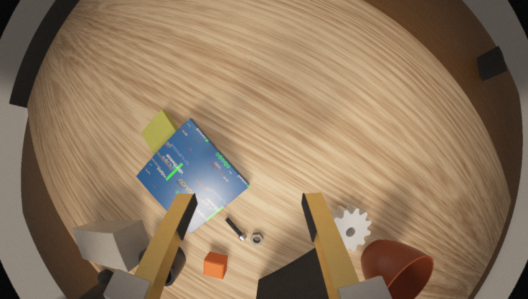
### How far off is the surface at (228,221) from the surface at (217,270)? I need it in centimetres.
6.0 cm

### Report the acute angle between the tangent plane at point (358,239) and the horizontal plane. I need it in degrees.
0 deg

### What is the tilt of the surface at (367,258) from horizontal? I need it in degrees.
76 deg

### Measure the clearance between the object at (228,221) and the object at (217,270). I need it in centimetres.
3.0 cm

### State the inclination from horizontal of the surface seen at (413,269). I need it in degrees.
85 deg

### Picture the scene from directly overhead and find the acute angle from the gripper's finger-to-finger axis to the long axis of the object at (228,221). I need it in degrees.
52 deg

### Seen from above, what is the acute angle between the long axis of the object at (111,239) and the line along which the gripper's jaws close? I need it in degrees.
11 deg

